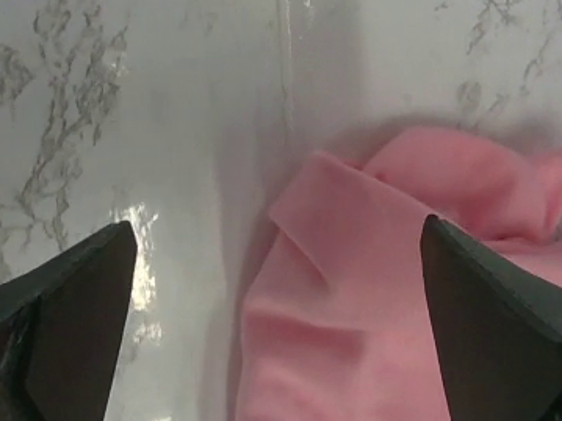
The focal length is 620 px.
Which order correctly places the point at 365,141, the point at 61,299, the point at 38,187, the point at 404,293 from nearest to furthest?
the point at 61,299 < the point at 38,187 < the point at 404,293 < the point at 365,141

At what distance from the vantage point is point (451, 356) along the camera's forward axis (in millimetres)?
124

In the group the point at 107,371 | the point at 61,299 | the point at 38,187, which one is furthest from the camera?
the point at 38,187

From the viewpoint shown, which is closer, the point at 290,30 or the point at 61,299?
the point at 61,299

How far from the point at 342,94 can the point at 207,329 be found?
0.289 ft

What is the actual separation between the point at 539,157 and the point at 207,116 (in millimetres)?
129

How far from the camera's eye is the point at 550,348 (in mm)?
79

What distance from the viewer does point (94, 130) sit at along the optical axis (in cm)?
16.4

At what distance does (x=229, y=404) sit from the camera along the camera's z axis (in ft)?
0.711

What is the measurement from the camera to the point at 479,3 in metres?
0.217

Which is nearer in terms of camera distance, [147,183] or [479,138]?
[147,183]

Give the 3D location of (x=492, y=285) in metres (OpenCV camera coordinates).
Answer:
(0.034, 0.012, 0.101)

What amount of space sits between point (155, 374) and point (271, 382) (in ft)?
0.123

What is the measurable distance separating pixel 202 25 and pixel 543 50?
14.8 cm

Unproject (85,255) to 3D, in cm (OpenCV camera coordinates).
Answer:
(-3.7, 0.8, 11.6)

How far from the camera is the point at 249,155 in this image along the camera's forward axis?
190 mm

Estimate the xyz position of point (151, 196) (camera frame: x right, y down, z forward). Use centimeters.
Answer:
(-3.8, -0.4, 17.8)

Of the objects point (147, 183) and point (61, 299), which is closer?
point (61, 299)

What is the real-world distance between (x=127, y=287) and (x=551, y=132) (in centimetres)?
19.7

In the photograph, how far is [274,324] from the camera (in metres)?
0.189

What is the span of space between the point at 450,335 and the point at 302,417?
0.085m

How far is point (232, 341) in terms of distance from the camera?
0.686 ft

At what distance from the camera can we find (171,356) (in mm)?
199
